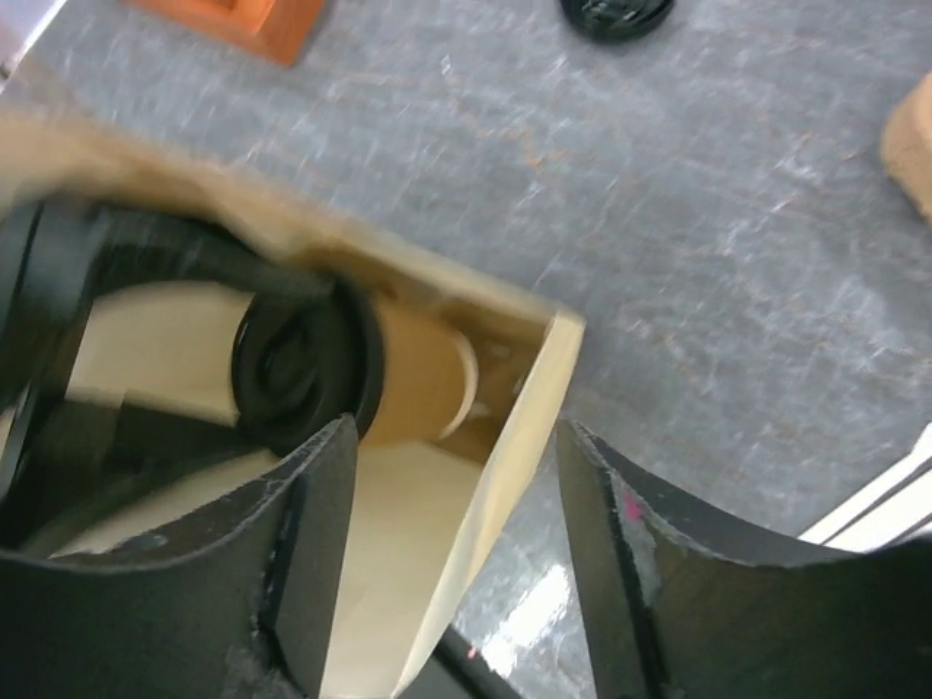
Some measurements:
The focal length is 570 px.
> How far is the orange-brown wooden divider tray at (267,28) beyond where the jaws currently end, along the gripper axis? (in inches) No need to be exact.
16 inches along the approach axis.
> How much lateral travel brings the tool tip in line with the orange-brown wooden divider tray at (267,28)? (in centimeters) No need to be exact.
Probably 15 centimeters to the left.
